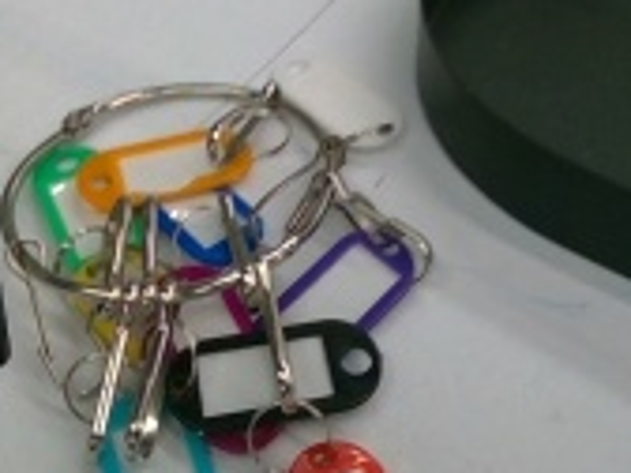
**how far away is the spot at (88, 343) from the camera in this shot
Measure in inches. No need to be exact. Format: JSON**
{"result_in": 8}

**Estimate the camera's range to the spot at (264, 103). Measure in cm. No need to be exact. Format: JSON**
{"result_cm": 24}

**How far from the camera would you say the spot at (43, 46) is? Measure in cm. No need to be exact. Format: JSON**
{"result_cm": 26}

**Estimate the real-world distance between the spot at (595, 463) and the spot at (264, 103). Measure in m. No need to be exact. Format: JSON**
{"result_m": 0.13}

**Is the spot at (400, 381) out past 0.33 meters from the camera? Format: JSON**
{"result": false}

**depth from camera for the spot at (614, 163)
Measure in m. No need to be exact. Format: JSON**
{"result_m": 0.22}

